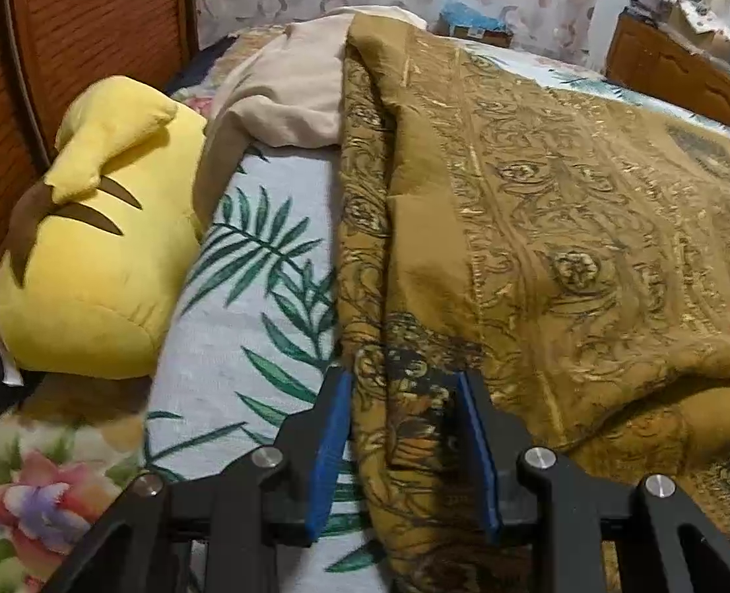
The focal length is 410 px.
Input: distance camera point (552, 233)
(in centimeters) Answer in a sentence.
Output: From the viewpoint of this photo, point (552, 233) is 14.6 cm away.
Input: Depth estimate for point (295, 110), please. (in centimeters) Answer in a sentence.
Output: The range from the camera to point (295, 110) is 20.2 cm.
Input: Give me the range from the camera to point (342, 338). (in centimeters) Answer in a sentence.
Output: Along the camera's viewing axis, point (342, 338) is 13.1 cm out.
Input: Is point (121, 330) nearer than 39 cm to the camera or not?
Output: yes
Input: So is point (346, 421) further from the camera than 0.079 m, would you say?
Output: yes
